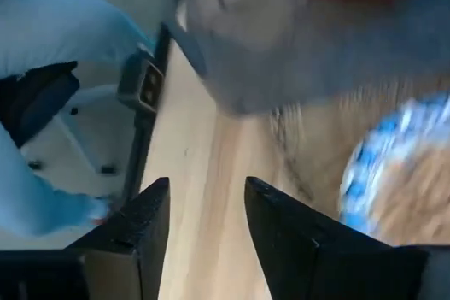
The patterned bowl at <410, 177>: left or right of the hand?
right
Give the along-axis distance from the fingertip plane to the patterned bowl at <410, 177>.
around 11.4 centimetres
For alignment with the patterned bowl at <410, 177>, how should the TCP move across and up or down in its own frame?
right by 17.8 centimetres, then down by 5.0 centimetres
